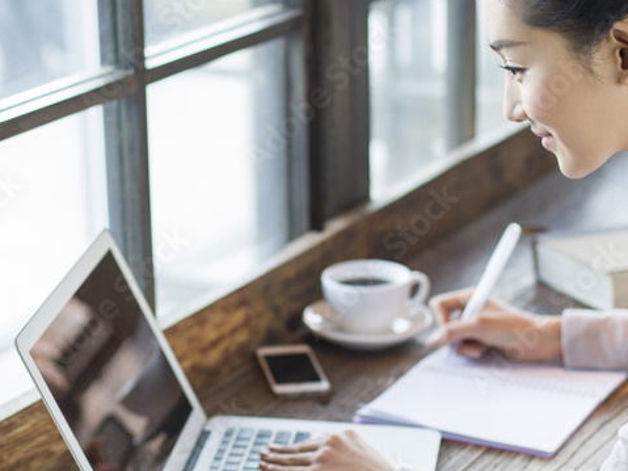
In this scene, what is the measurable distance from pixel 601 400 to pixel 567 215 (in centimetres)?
78

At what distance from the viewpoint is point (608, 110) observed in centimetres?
119

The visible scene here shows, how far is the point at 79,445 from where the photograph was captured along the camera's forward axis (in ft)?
3.75

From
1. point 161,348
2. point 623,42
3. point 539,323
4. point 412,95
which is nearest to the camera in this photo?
point 623,42

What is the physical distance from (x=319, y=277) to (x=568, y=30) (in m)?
0.73

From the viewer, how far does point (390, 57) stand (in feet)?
7.01

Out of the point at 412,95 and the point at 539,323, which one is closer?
the point at 539,323

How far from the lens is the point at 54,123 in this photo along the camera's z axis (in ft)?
4.63

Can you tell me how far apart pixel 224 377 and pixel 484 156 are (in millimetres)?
852

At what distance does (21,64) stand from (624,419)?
836mm

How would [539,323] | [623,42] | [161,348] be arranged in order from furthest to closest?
1. [539,323]
2. [161,348]
3. [623,42]

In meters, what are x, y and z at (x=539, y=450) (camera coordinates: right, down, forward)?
(0.25, 0.24, 1.41)

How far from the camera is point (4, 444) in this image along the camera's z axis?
1.28m

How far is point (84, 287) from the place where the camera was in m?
1.24

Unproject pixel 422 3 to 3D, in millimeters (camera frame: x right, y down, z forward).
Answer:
(188, -402, 2200)

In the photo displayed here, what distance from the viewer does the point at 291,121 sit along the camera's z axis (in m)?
1.81

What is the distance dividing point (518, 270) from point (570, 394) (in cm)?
46

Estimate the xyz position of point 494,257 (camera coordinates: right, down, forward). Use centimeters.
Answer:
(24, 3, 169)

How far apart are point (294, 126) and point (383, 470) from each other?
27.5 inches

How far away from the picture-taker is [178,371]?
4.63 ft

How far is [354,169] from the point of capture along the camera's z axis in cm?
190

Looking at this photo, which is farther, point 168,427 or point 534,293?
point 534,293
